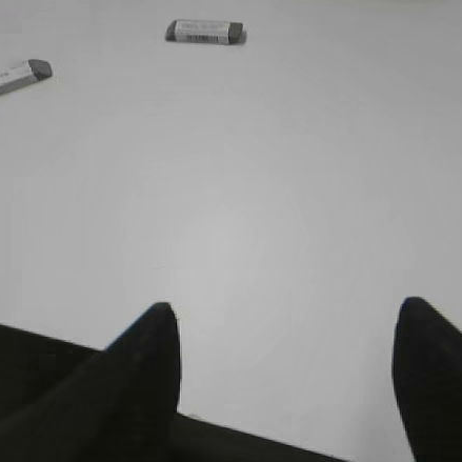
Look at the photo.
How much higher or lower than the tool line is the grey-and-white eraser at [182, 31], as seen by the wrist camera?
1.9 inches up.

How much reach is still needed along the approach axis to get level with the grey-and-white eraser at [182, 31]?
About 13.7 inches, forward only.

Should the jaws be shifted right to match up with the grey-and-white eraser at [182, 31]?
No

